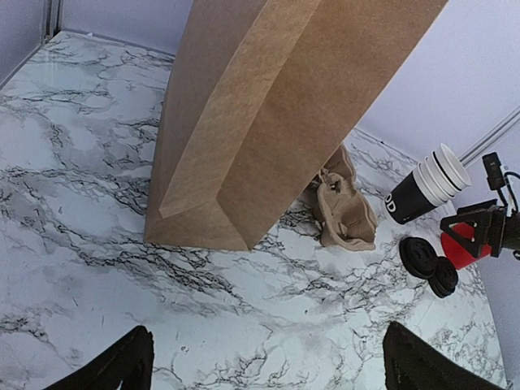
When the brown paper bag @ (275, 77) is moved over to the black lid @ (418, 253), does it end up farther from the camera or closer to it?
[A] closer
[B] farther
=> [B]
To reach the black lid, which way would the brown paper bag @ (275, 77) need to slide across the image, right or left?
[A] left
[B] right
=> [B]
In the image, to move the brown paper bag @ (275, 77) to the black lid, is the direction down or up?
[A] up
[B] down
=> [B]
